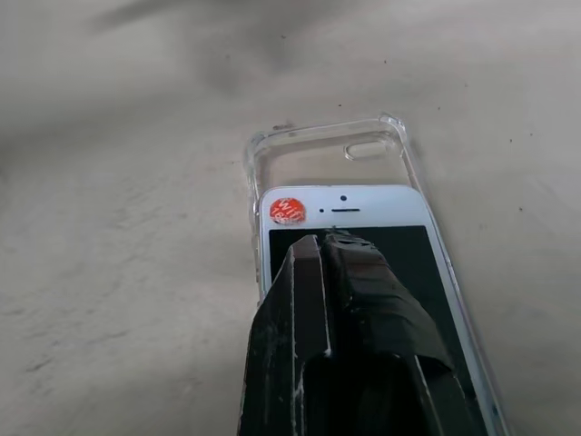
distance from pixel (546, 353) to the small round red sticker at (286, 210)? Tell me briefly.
Estimated: 88 mm.

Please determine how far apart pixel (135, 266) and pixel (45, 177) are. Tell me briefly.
My estimate is 52 mm.

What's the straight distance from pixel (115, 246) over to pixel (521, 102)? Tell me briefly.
My estimate is 164 mm.

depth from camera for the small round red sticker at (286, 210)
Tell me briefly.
That's 118 mm.

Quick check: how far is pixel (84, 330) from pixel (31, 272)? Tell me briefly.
It comes to 29 mm.

